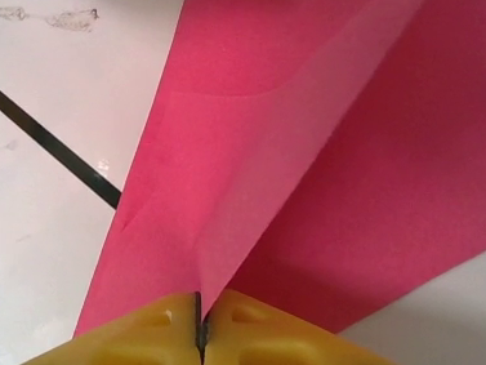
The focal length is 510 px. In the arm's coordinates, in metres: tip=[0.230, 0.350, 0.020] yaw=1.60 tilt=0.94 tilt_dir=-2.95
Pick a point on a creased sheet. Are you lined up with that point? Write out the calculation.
Creased sheet: pixel (382, 54)
Spot straight below the gripper: (213, 328)
Error right in the image ≈ 0.041 m
Error up in the image ≈ 0.055 m
Image right, in the arm's axes = (cos(yaw), sin(yaw)) = (cos(1.60), sin(1.60)) = (-0.029, 1.000)
Image up, in the arm's axes = (-sin(yaw), cos(yaw)) = (-1.000, -0.029)
Move = error right * image right + error up * image up = 0.041 * (-0.029, 1.000) + 0.055 * (-1.000, -0.029) = (-0.056, 0.039) m
Target = tip + move = (0.230, 0.350) + (-0.056, 0.039) = (0.174, 0.389) m
Distance to move = sqrt((-0.056)^2 + 0.039^2) = 0.068 m
Lined up (within 0.02 m)? 0.068 >= 0.02, so no
